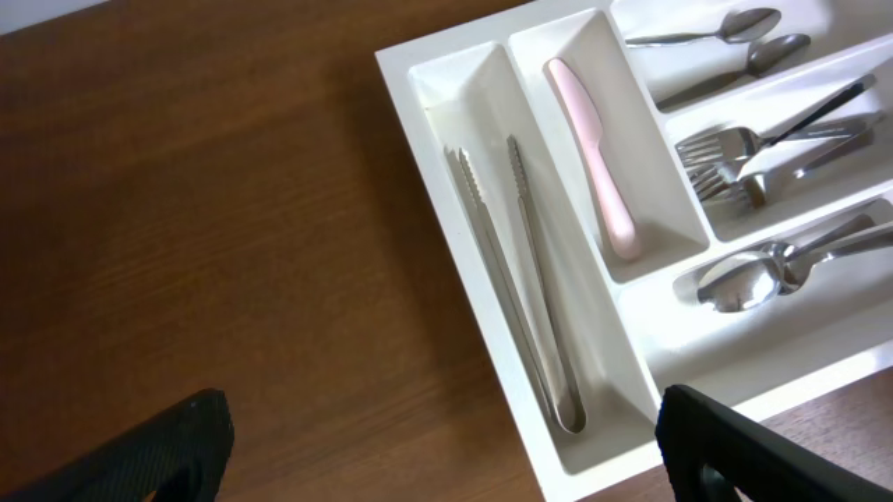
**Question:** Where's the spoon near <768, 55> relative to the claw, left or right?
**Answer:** Right.

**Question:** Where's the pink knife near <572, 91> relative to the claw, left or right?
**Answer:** Right.

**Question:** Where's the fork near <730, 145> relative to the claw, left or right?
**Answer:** Right.

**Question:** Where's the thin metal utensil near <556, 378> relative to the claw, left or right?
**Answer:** Right.

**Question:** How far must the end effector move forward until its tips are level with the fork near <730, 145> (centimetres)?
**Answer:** 29.5 cm along the approach axis.

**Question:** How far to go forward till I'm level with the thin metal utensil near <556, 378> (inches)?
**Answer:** I'd say 7.6 in.

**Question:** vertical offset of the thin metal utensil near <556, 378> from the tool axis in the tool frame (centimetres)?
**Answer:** It's 16.4 cm down in the gripper's frame.

